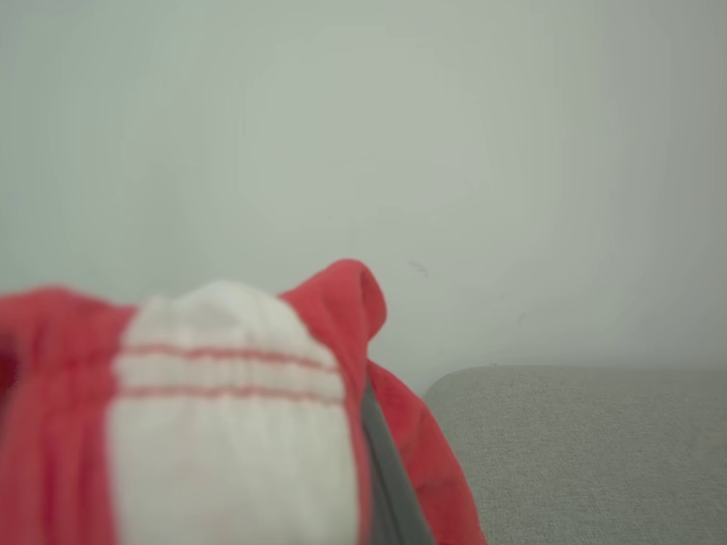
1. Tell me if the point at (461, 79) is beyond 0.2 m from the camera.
yes
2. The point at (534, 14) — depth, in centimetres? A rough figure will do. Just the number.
50
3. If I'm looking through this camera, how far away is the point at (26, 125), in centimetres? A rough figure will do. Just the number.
61
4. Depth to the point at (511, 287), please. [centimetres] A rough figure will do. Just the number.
63
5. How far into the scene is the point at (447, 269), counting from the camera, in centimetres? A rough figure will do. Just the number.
63
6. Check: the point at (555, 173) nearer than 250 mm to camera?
no
